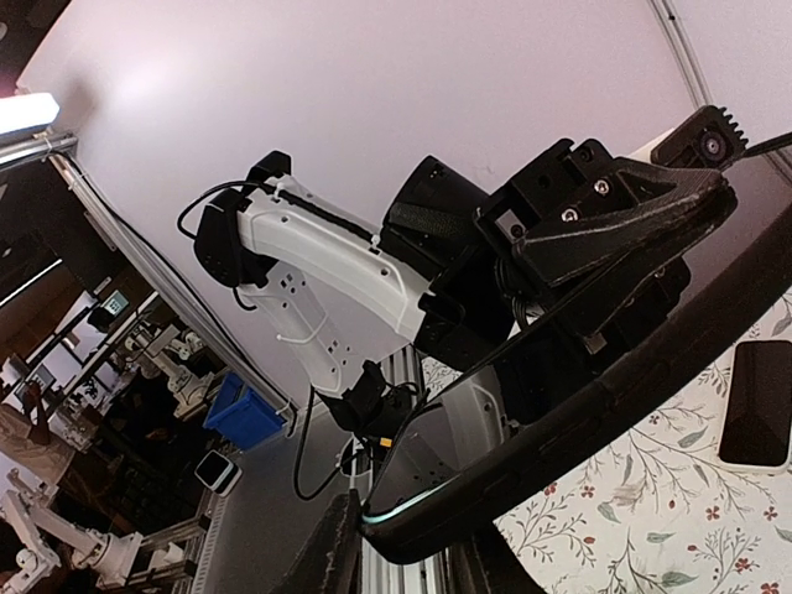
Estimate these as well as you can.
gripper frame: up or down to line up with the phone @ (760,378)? Move the gripper down.
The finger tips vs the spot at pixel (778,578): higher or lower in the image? In the image, the finger tips appear higher than the spot at pixel (778,578).
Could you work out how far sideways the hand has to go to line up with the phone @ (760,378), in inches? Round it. About 14 inches to the right, I think.
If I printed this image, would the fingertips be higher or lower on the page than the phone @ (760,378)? The fingertips are lower in the image.
